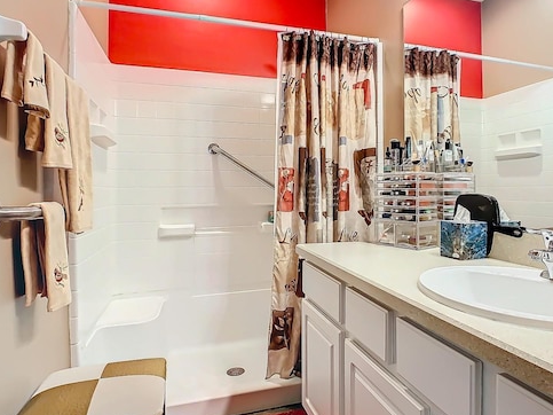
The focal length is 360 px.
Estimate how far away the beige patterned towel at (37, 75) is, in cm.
101.3
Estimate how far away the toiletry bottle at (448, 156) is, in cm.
156.9
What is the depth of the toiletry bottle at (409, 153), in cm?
169.6
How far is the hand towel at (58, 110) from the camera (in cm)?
112.5
